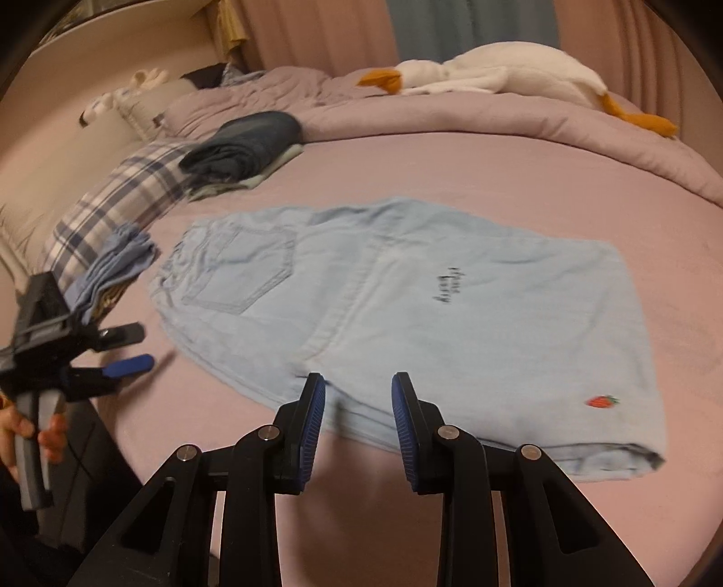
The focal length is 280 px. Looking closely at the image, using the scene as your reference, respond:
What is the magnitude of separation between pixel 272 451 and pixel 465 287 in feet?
0.466

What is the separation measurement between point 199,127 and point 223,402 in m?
0.875

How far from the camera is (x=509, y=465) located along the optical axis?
62 millimetres

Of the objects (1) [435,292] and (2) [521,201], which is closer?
(1) [435,292]

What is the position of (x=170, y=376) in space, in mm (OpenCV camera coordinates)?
(-169, 61, 199)

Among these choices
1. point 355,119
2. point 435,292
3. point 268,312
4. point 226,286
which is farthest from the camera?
point 355,119

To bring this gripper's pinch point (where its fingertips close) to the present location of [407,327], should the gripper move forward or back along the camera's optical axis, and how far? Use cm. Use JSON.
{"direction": "forward", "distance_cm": 2.8}

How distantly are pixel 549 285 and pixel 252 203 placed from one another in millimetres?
414

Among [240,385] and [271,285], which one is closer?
[240,385]

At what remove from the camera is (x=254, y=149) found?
0.420m

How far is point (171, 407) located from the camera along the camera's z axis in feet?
0.582

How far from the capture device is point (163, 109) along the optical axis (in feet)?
1.887

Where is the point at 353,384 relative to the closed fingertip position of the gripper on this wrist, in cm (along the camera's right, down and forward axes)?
(-0.5, 0.3, 1.0)

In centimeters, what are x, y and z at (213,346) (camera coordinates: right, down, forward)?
(-11.5, 3.0, 19.5)

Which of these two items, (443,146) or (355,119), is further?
(355,119)

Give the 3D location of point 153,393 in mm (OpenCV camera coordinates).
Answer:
(-186, 77, 191)

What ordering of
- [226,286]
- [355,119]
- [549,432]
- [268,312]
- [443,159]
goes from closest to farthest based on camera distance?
[549,432]
[268,312]
[226,286]
[443,159]
[355,119]

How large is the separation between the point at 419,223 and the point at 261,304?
139mm

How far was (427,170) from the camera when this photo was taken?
1.128 ft

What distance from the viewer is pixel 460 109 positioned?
16.23 inches

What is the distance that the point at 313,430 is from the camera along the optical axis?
89mm

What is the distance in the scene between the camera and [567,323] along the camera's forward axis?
0.135 metres

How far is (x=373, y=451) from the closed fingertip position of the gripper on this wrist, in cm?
4.0

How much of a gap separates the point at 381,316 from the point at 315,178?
33.4 centimetres

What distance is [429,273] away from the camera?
0.584ft

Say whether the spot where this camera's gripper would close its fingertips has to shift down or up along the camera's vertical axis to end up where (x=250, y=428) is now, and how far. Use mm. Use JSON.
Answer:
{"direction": "down", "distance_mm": 41}

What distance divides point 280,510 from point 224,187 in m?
0.541
